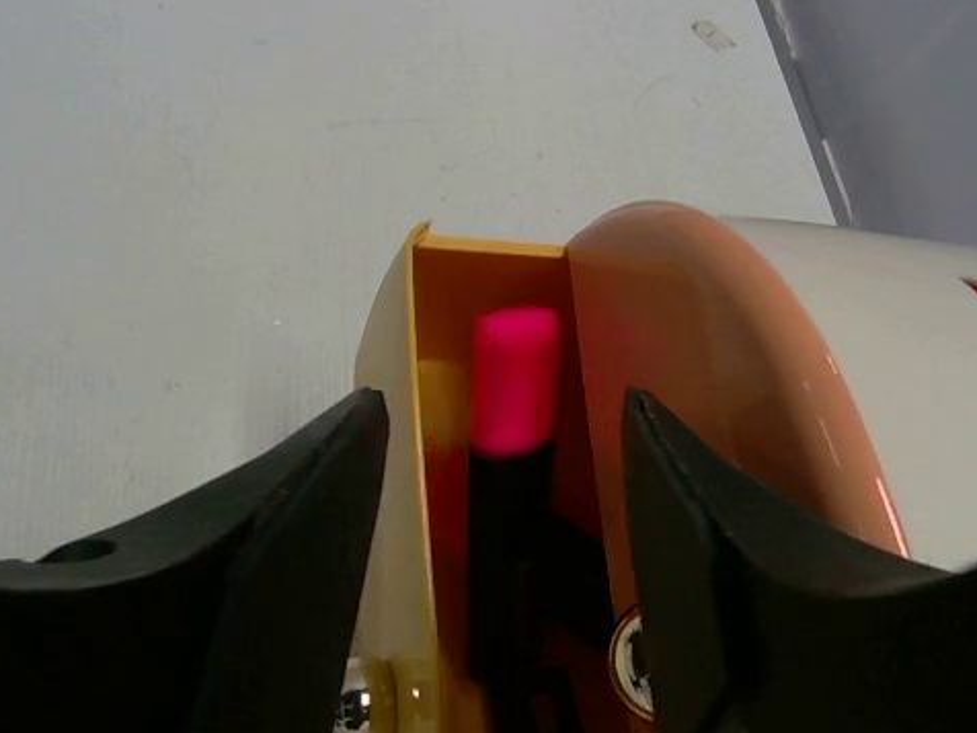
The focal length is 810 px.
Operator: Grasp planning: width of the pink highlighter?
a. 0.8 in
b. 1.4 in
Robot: a.
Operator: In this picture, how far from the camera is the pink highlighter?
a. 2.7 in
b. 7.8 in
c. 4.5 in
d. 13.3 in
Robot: b.
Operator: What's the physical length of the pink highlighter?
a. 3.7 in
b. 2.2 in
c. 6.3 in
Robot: a.
